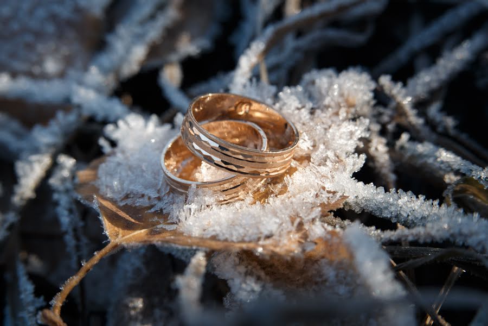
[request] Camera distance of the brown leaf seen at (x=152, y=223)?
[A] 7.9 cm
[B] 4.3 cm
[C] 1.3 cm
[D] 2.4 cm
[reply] [A] 7.9 cm
